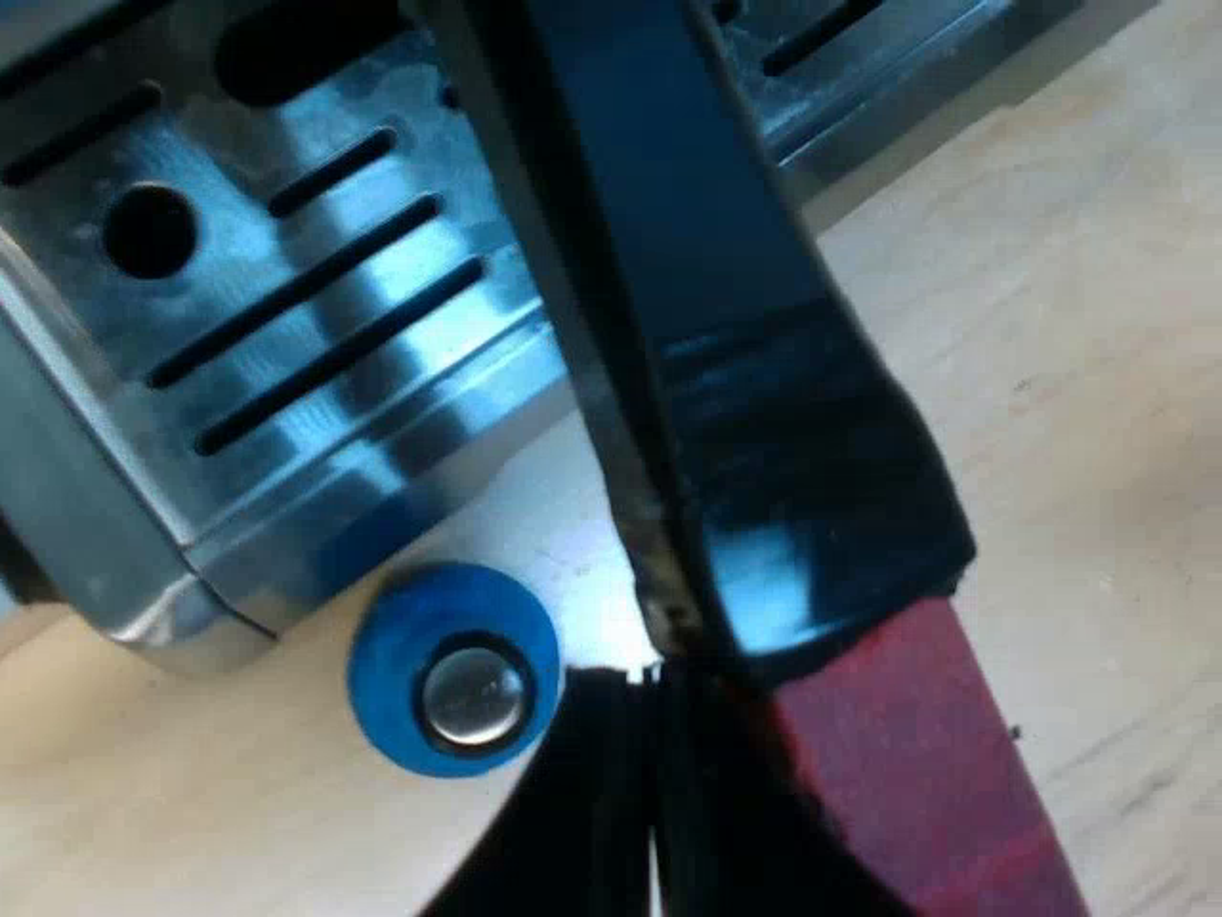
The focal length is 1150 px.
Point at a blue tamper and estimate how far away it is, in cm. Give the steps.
Position in the image: (455, 669)
Edge pixels: (453, 564), (453, 776)
Size in pixels = 776 - 564 = 212 px
Real size ≈ 5.0 cm
Distance from the camera = focal length * real size / size in pixels = 1150 * 5.0 / 212 = 27.1 cm
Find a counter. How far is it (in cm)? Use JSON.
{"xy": [1070, 289], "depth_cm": 33.1}
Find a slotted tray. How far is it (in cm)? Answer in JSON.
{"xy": [287, 251], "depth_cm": 22.7}
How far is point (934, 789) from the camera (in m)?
0.101
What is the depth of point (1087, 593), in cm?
32.4
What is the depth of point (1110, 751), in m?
0.322
